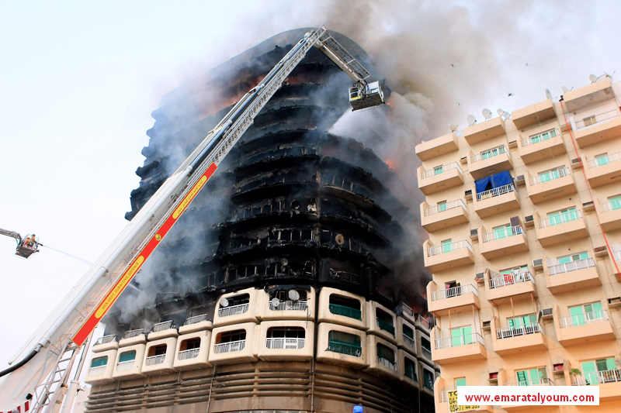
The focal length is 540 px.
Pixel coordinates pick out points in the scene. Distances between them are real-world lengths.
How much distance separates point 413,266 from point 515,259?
20.9 meters

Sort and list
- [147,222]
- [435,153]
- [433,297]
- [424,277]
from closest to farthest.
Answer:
[147,222] → [433,297] → [435,153] → [424,277]

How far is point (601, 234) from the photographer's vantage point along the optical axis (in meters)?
36.0

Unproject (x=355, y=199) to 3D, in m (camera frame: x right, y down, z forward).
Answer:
(4.46, -0.70, 54.16)

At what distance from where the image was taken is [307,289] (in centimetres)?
4600

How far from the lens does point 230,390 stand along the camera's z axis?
42.3m

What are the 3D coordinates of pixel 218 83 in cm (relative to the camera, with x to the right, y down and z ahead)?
(-1221, -1638, 7188)

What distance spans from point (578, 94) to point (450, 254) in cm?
1593

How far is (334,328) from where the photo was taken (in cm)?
4372

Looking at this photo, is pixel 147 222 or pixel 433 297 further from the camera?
pixel 433 297

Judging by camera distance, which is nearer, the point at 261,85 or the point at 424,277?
the point at 261,85

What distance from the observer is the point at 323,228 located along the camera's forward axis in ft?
168

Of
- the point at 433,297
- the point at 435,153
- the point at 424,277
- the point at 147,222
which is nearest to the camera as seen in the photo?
the point at 147,222

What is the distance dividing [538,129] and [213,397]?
33500mm

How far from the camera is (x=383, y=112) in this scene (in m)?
68.4

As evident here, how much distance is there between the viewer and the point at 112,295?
29938 millimetres

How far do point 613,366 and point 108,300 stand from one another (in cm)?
2895

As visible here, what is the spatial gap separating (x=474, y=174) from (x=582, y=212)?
8.83m

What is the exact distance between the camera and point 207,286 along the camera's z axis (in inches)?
2041

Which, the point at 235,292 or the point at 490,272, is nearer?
the point at 490,272

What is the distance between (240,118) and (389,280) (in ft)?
69.4

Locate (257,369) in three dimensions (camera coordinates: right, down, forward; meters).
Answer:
(-4.16, 12.83, 42.41)

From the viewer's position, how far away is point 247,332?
43438 mm
